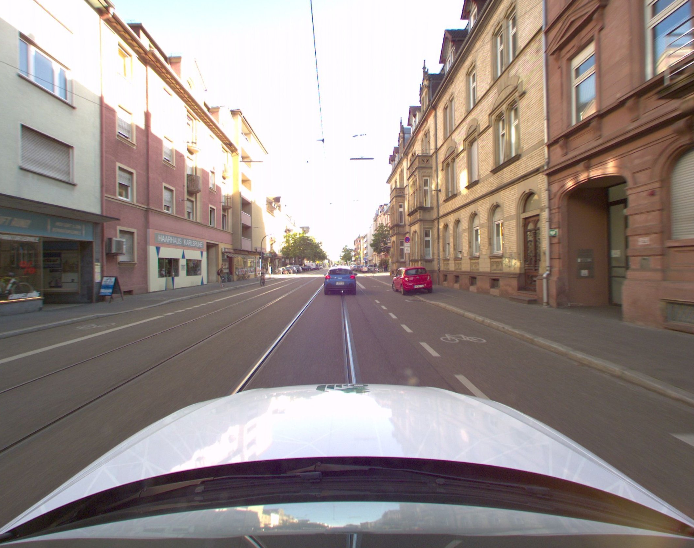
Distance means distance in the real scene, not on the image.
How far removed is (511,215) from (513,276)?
2.39 m

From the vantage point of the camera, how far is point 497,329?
7980mm

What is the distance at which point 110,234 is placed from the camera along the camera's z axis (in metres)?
15.1

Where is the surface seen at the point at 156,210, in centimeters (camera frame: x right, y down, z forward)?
(-1151, -377, 1871)

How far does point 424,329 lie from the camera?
766 centimetres

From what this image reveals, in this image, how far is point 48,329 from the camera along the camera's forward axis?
840 centimetres

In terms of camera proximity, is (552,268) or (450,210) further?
(450,210)

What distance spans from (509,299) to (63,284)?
63.3 feet

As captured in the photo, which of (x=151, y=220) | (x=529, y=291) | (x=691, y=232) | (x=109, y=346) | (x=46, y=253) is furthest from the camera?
(x=151, y=220)

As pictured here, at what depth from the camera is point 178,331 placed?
24.7ft

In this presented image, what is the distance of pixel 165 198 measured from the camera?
2020cm

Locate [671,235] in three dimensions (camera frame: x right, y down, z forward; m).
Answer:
(6.89, -0.83, 6.93)

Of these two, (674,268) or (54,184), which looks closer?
(674,268)

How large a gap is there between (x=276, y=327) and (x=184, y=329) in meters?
2.22

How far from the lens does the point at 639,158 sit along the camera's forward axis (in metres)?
7.34

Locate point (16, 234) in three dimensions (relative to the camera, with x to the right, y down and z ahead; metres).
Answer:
(-11.29, -1.35, 10.46)

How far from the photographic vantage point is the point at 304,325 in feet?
26.6

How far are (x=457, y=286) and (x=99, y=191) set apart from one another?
18.9m

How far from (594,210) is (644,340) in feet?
18.9

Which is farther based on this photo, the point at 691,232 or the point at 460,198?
the point at 460,198

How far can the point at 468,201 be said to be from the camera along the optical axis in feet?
55.4

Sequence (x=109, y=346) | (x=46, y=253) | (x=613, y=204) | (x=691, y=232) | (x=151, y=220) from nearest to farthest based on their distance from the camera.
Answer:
(x=109, y=346), (x=691, y=232), (x=613, y=204), (x=46, y=253), (x=151, y=220)

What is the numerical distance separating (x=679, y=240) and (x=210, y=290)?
20.9 meters
